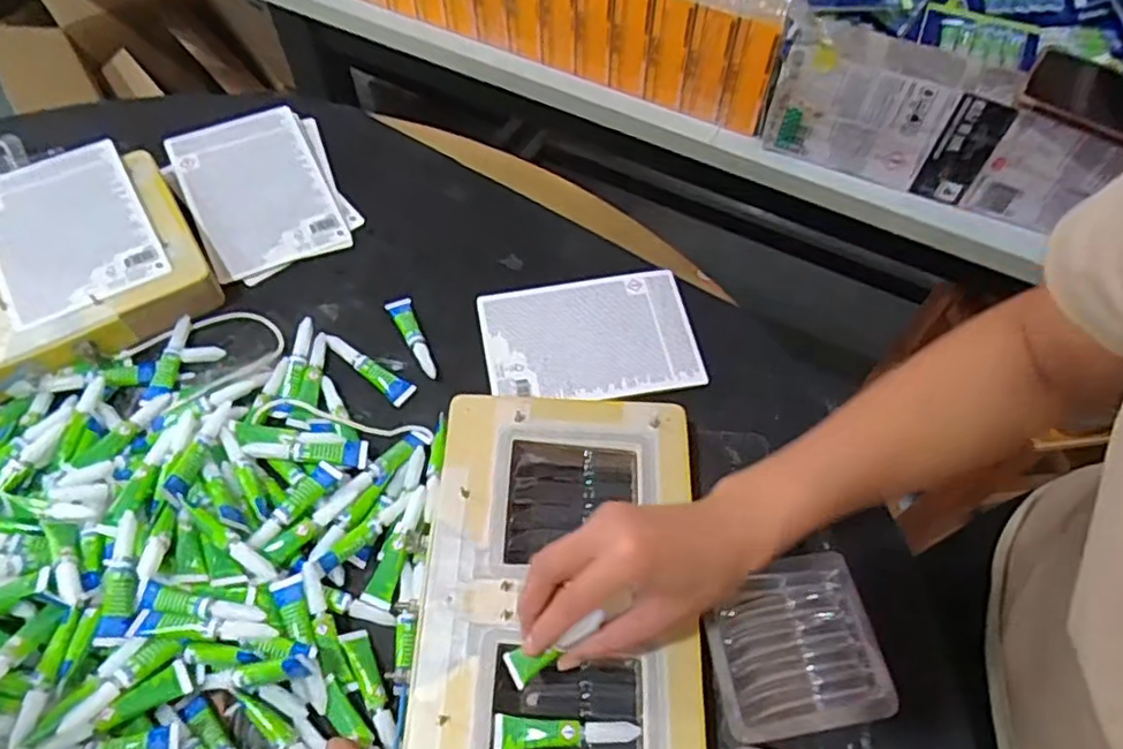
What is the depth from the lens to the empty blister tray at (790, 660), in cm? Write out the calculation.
Edge pixels: (780, 559), (816, 735)
Real size across the view ≈ 11.4 cm
Apparent size = √((816 − 780)² + (735 − 559)²) = 180 px
Focal length ≈ 710 px
Distance from the camera = focal length × real size ÷ apparent size = 710 × 11.4 ÷ 180 = 45.0 cm
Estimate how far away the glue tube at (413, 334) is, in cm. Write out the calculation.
Edge pixels: (392, 300), (436, 379)
Real size across the view ≈ 7.2 cm
Apparent size = √((436 − 392)² + (379 − 300)²) = 90 px
Distance from the camera = focal length × real size ÷ apparent size = 710 × 7.2 ÷ 90 = 56.8 cm
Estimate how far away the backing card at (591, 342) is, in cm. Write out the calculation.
Edge pixels: (485, 359), (692, 327)
Real size across the view ≈ 17.0 cm
Apparent size = √((692 − 485)² + (359 − 327)²) = 209 px
Distance from the camera = focal length × real size ÷ apparent size = 710 × 17.0 ÷ 209 = 57.8 cm
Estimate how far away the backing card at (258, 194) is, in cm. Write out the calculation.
Edge pixels: (227, 121), (283, 268)
Real size across the view ≈ 14.1 cm
Apparent size = √((283 − 227)² + (268 − 121)²) = 157 px
Distance from the camera = focal length × real size ÷ apparent size = 710 × 14.1 ÷ 157 = 63.8 cm
